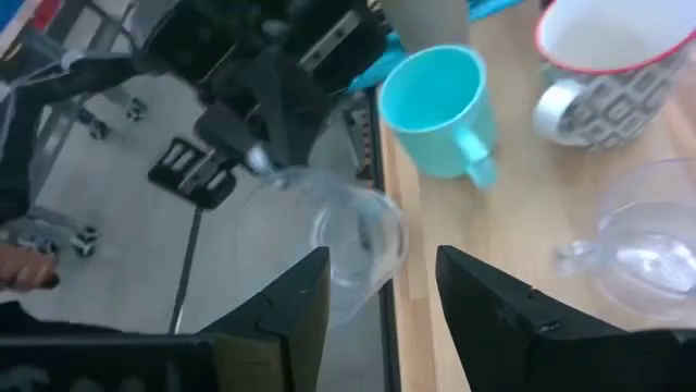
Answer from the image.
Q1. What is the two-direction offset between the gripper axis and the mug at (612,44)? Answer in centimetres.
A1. 16.5 centimetres right, then 7.0 centimetres up

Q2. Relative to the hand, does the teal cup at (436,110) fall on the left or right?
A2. right

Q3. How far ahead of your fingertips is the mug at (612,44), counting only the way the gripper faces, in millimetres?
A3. ~159 millimetres

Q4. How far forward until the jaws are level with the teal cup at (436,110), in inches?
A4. ~9.1 inches

